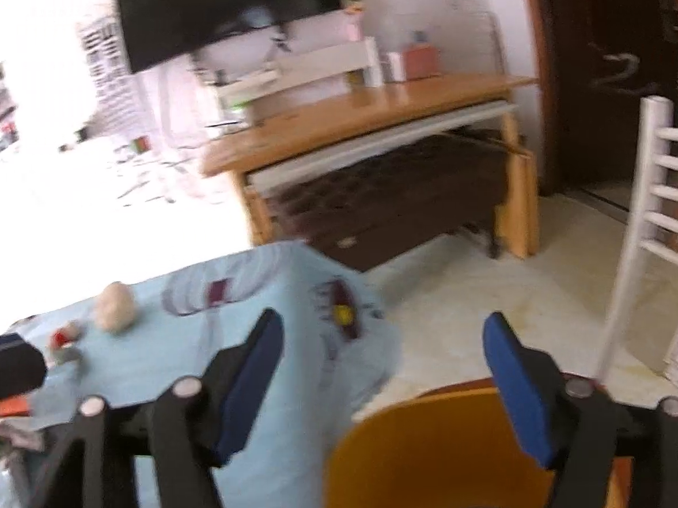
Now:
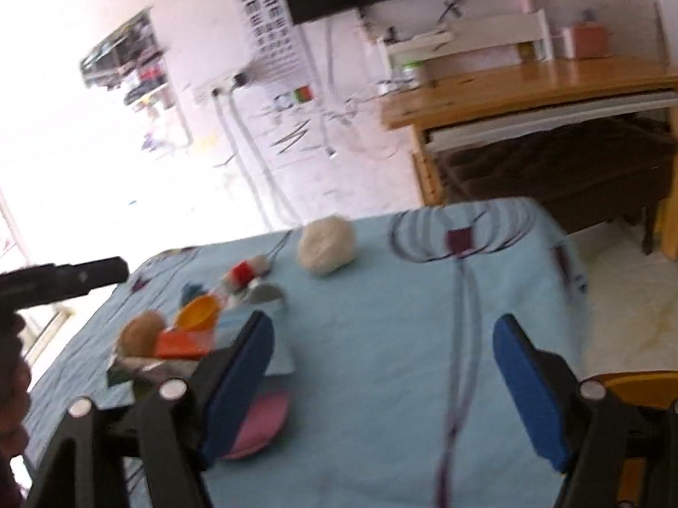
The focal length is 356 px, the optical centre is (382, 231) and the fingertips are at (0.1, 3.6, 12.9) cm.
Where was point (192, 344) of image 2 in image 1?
[20, 403]
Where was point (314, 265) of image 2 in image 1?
[107, 327]
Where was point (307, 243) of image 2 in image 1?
[101, 308]
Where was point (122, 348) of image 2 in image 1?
out of view
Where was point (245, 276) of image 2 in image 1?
[62, 342]
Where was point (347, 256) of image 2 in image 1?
[129, 316]
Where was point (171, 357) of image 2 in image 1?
[8, 415]
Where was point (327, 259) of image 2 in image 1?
[114, 321]
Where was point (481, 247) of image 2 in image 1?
[230, 297]
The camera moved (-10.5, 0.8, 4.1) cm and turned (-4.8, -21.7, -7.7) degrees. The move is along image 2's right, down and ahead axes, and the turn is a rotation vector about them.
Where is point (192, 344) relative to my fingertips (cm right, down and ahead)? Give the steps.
Same point in image 1: (20, 403)
Lens distortion: too large to triangulate
Estimated depth ≈ 22.2 cm
Right of the camera ≈ -13.8 cm
Down from the camera ≈ 8.2 cm
Offset = (right, down, depth) − fingertips = (-13.8, 8.2, 22.2) − (0.1, 3.6, 12.9) = (-13.9, 4.6, 9.3) cm
Would the fingertips close on that exact spot? no
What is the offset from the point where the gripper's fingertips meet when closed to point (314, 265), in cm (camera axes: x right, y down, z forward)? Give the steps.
Same point in image 1: (107, 327)
Lens distortion: too large to triangulate
Estimated depth ≈ 31.8 cm
Right of the camera = (x − centre x) × depth / focal length = (314 − 382) × 31.8 / 356 = -6.1 cm
Down from the camera = (y − centre y) × depth / focal length = (265 − 231) × 31.8 / 356 = 3.0 cm
Offset = (right, down, depth) − fingertips = (-6.1, 3.0, 31.8) − (0.1, 3.6, 12.9) = (-6.2, -0.6, 18.9) cm
Would the fingertips close on that exact spot? no
